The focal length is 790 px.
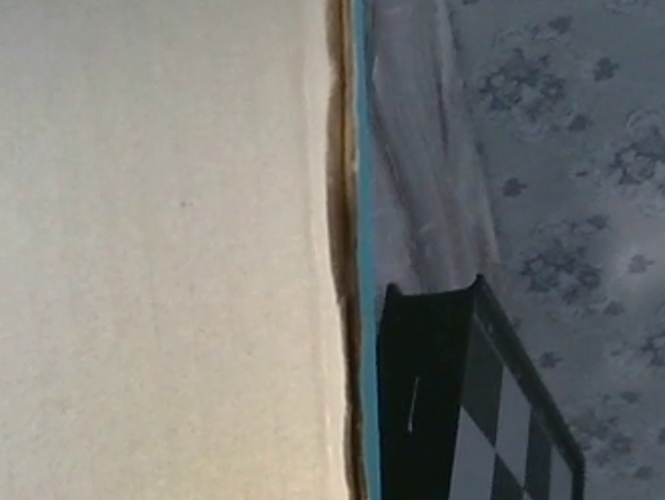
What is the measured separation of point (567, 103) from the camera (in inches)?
17.61

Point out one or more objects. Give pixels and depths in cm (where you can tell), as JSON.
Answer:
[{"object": "paper box", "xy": [13, 286]}, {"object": "checkerboard", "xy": [505, 456], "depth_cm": 31.9}]

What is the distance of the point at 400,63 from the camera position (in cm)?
38.2

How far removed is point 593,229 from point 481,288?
7.09 inches

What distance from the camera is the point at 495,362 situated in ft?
1.061

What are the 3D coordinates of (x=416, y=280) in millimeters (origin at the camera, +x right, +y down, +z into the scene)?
(39, 14, 365)

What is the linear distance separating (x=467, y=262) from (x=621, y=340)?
0.126 metres

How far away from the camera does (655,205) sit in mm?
445

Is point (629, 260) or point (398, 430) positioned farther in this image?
point (629, 260)

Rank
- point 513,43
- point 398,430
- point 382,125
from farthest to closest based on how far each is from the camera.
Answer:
point 513,43
point 382,125
point 398,430

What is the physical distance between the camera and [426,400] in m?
0.291

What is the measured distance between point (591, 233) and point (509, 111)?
8.8 cm

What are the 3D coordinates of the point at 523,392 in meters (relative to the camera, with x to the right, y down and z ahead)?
(0.087, 0.065, 0.352)

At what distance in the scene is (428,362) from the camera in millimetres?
301

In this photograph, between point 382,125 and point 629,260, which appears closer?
point 382,125

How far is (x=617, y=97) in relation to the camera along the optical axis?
43.5 cm

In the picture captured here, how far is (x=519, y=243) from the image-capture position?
1.594ft

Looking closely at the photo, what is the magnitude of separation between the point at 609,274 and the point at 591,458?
0.433 feet
